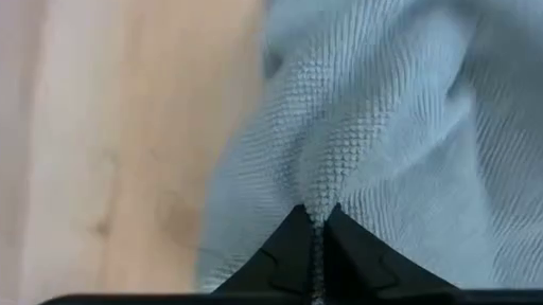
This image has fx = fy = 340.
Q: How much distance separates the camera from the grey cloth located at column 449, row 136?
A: 13.6 centimeters.
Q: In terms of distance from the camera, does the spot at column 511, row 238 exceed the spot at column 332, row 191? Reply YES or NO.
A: YES.
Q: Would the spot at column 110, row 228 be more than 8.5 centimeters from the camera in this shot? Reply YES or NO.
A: YES.
